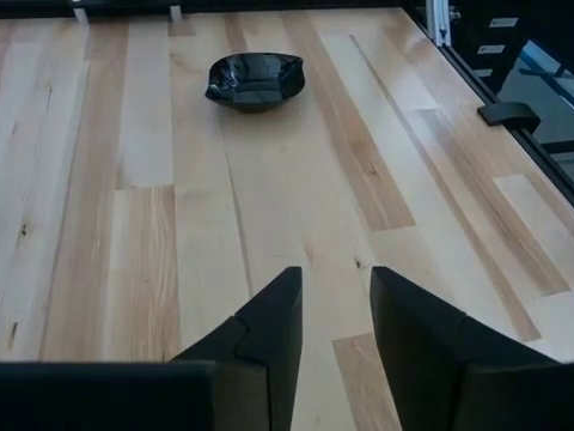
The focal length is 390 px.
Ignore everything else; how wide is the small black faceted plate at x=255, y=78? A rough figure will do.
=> The breadth of the small black faceted plate at x=255, y=78 is about 9 cm.
